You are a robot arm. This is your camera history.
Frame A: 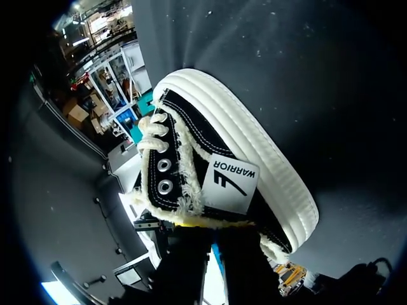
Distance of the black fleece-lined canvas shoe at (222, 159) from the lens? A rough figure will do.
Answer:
around 3 inches
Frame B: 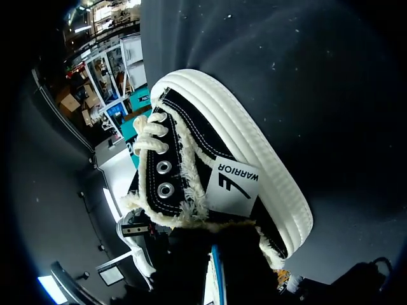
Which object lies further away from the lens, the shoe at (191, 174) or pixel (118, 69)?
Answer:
pixel (118, 69)
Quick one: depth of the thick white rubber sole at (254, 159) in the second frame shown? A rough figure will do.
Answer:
around 3 inches
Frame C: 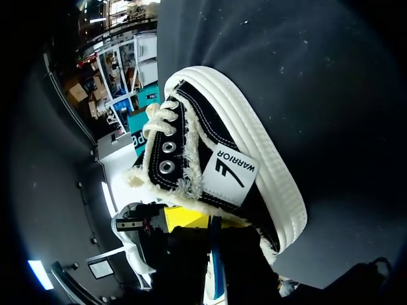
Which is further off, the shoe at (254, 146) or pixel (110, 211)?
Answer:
pixel (110, 211)
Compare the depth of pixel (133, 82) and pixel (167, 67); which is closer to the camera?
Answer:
pixel (167, 67)
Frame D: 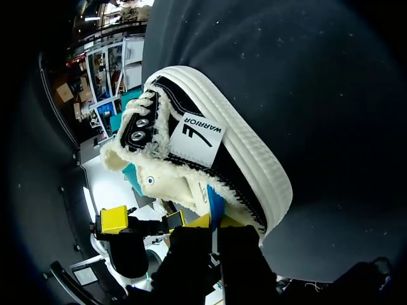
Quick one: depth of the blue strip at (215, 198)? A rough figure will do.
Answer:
around 3 inches
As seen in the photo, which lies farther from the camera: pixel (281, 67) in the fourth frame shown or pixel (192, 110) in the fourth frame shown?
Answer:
pixel (192, 110) in the fourth frame shown
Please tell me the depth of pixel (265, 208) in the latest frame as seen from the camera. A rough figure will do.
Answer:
around 3 inches
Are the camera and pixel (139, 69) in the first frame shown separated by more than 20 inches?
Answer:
yep
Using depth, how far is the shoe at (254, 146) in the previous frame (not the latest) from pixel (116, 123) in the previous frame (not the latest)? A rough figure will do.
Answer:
around 156 inches
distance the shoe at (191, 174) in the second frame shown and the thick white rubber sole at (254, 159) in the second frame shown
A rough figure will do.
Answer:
around 2 inches
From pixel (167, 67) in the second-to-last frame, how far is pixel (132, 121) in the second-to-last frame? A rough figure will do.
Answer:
around 8 inches
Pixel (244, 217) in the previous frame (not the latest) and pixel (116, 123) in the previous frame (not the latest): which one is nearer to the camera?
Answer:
pixel (244, 217) in the previous frame (not the latest)
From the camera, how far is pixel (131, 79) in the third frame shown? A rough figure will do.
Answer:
around 76 inches
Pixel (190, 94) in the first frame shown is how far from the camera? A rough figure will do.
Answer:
around 4 inches
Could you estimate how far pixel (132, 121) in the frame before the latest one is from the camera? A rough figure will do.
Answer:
around 15 inches
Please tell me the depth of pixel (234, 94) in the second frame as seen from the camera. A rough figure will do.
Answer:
around 4 inches
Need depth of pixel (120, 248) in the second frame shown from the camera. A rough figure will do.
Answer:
around 89 inches
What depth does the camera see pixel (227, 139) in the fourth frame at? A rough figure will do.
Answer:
around 4 inches
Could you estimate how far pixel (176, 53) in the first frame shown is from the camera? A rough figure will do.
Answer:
around 5 inches
